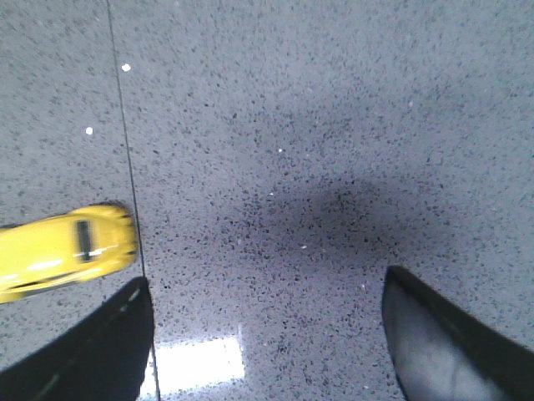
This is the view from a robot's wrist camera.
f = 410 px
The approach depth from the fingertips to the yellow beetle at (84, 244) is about 129 millimetres.
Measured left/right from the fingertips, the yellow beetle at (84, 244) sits 115 millimetres to the left.
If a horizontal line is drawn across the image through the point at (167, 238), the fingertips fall below it.
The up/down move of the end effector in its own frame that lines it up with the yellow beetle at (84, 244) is 50 millimetres down.
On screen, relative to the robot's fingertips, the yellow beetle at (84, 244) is higher.
